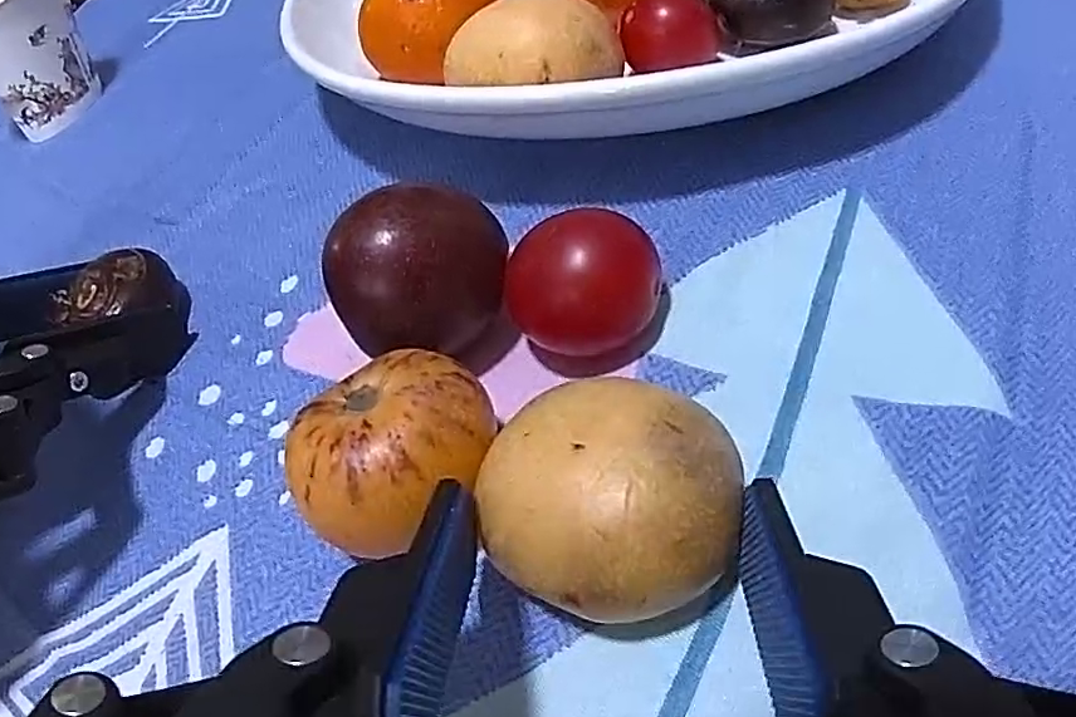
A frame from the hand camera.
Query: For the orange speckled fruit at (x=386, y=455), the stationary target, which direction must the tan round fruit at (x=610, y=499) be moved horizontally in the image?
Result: Left
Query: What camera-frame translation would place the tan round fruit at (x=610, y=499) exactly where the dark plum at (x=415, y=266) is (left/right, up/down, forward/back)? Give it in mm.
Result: Left by 38 millimeters; up by 36 millimeters; forward by 39 millimeters
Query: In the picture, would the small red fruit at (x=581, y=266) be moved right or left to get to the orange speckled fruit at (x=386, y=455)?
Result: Left
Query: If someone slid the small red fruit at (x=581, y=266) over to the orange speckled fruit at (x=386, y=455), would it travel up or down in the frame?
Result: Down
